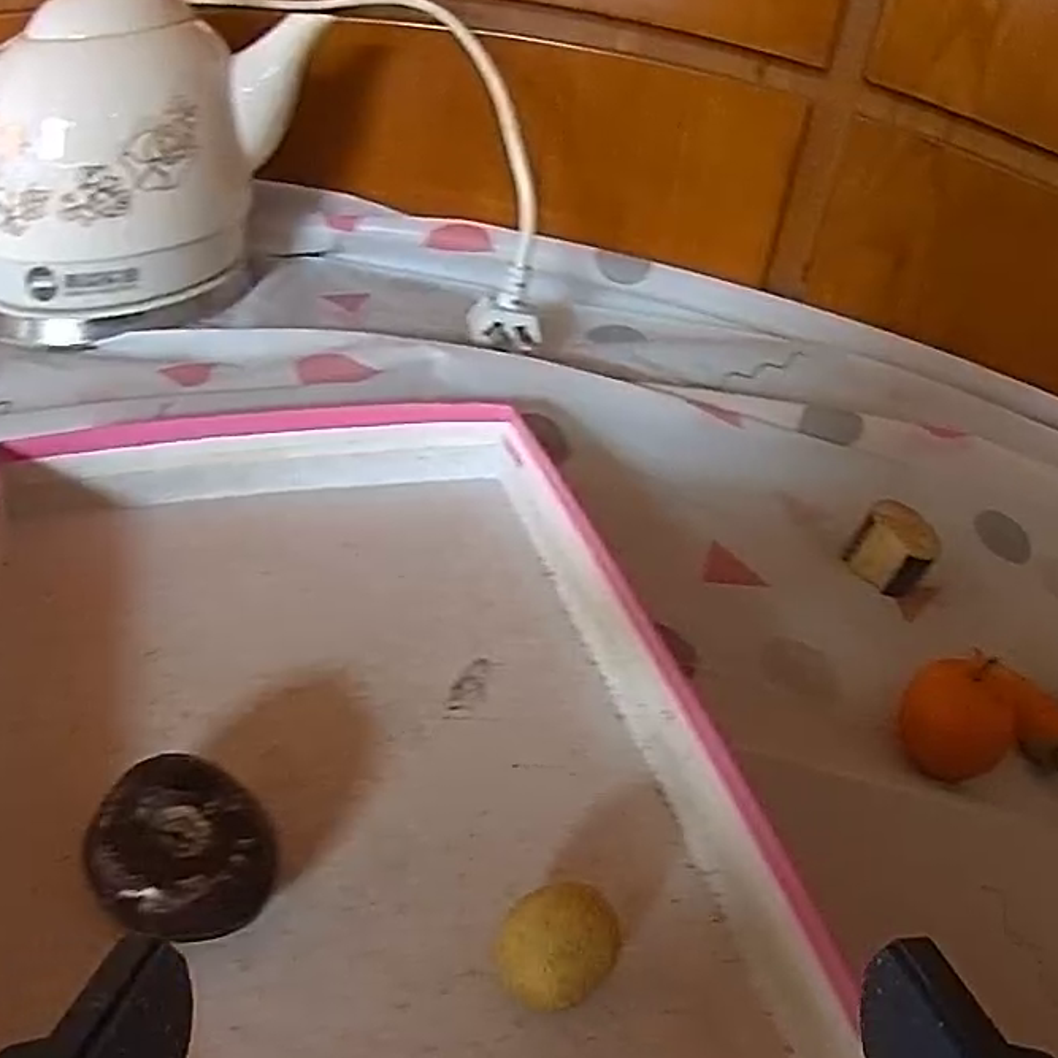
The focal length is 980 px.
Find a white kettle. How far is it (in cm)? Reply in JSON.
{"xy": [105, 159], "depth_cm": 35.8}
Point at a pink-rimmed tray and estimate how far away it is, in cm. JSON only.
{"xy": [660, 667], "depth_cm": 25.7}
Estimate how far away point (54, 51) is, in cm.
33.6
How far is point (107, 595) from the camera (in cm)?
28.3
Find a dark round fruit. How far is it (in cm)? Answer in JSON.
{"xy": [180, 849], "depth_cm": 19.8}
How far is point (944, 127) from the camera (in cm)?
43.1
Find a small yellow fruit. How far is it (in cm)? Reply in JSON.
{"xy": [560, 947], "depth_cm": 19.8}
